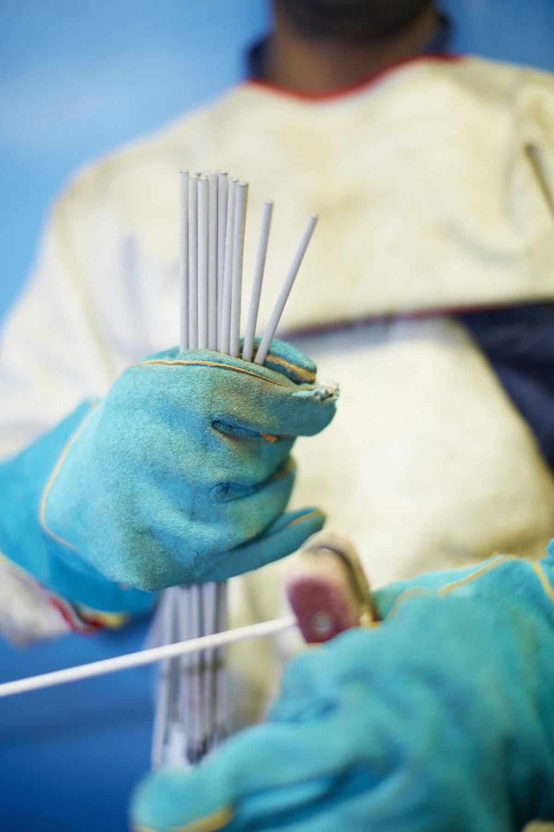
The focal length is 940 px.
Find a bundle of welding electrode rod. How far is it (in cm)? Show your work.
Position in the image: (216, 333)
Edge pixels: (183, 761), (232, 179)
Apparent span = √((232 - 183)² + (761 - 179)²) = 584 px
Actual span ≈ 32.6 cm
Depth = focal length × actual span / apparent span = 940 × 32.6 / 584 = 52.5 cm
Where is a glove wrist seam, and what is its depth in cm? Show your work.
Position in the image: (57, 473)
Edge pixels: (46, 532), (91, 403)
Apparent span = √((91 - 46)² + (532 - 403)²) = 137 px
Actual span ≈ 8.7 cm
Depth = focal length × actual span / apparent span = 940 × 8.7 / 137 = 59.7 cm
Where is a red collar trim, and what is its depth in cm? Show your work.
Position in the image: (357, 84)
Edge pixels: (248, 84), (463, 56)
Apparent span = √((463 - 248)² + (84 - 56)²) = 217 px
Actual span ≈ 17.9 cm
Depth = focal length × actual span / apparent span = 940 × 17.9 / 217 = 77.5 cm
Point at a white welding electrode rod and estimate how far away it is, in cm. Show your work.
Position in the image: (183, 257)
Edge pixels: (182, 170), (182, 350)
Apparent span = 350 - 170 = 180 px
Actual span ≈ 9.7 cm
Depth = focal length × actual span / apparent span = 940 × 9.7 / 180 = 50.7 cm
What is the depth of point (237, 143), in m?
0.771
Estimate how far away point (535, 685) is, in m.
0.442
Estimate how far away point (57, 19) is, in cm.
81.3
